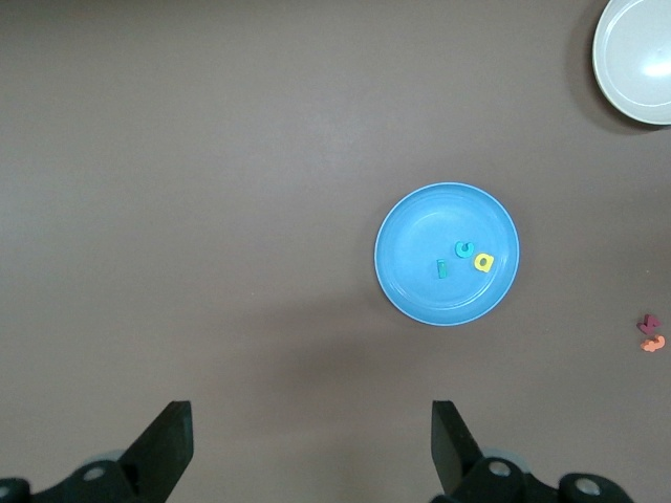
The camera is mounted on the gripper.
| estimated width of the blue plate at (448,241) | 19.7 cm |
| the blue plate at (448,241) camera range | 56.9 cm |
